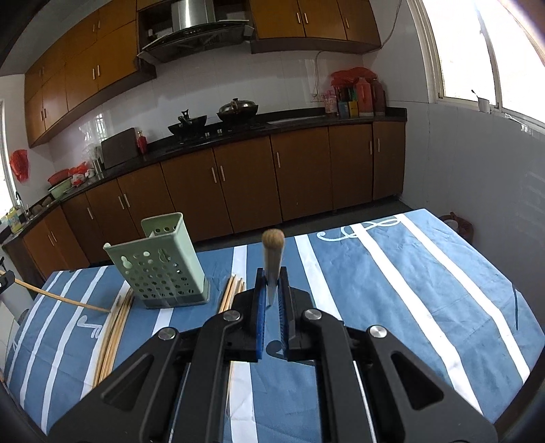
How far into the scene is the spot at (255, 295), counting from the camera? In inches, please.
About 3.6 in
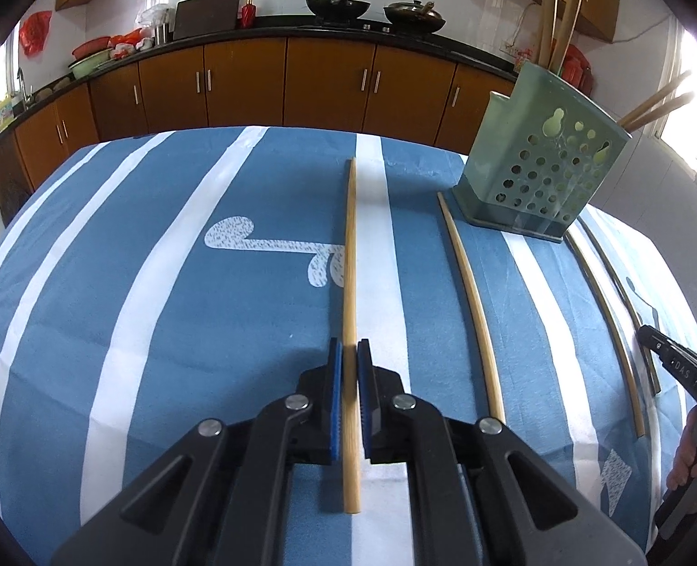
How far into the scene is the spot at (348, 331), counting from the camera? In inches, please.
About 5.4 in
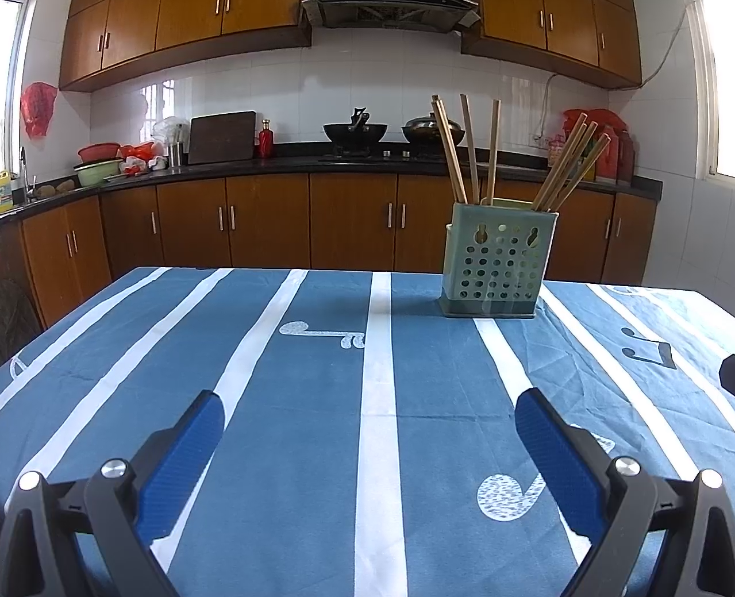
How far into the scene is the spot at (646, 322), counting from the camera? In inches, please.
About 17.1 in
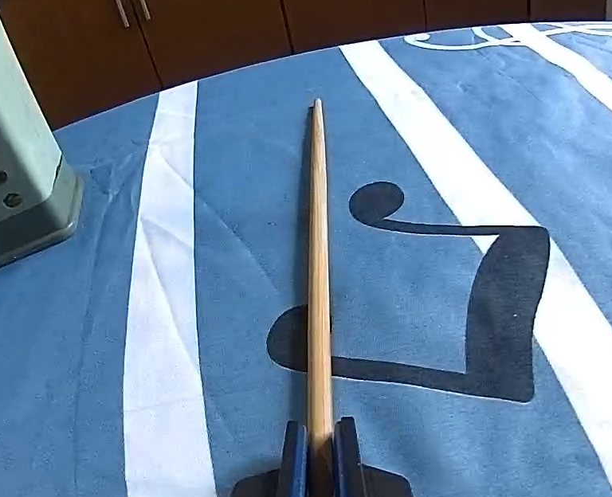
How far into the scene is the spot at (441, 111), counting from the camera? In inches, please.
About 10.1 in
